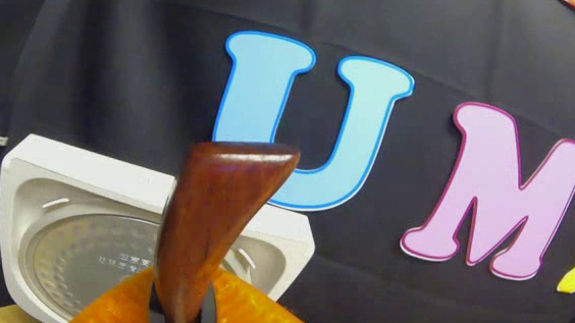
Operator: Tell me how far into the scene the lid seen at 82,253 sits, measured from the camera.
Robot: 8.2 in
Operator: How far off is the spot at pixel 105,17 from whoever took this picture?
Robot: 21.5 in
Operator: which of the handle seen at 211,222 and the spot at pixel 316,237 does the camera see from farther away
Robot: the spot at pixel 316,237
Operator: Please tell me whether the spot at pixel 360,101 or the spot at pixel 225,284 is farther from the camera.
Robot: the spot at pixel 360,101
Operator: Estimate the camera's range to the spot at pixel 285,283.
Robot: 9.7 in
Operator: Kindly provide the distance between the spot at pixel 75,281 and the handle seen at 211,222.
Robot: 9.0 in
